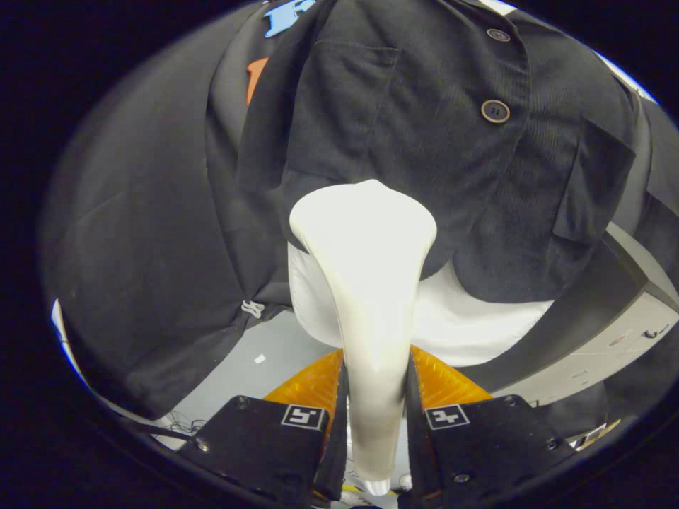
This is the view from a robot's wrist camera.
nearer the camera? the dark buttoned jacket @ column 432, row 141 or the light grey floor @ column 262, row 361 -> the dark buttoned jacket
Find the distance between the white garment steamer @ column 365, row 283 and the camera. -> 12.4 centimetres
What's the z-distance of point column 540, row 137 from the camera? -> 10.6 centimetres
